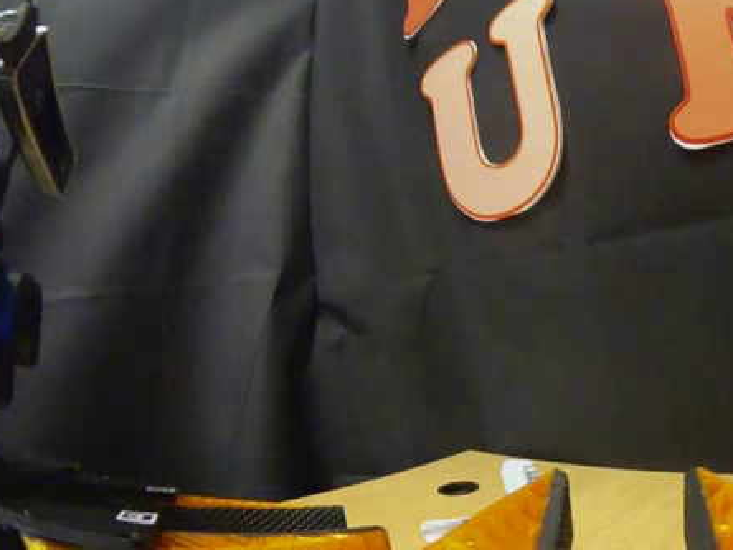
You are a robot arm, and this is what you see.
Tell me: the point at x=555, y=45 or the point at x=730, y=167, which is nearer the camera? point at x=730, y=167
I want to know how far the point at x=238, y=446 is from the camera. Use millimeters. 909
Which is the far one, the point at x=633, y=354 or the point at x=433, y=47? point at x=433, y=47
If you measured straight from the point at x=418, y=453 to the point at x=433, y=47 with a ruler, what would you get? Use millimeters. 781
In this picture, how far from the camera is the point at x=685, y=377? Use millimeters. 460
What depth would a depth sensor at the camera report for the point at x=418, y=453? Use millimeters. 889
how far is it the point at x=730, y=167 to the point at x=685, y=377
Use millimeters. 250
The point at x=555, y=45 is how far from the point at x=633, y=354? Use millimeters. 441
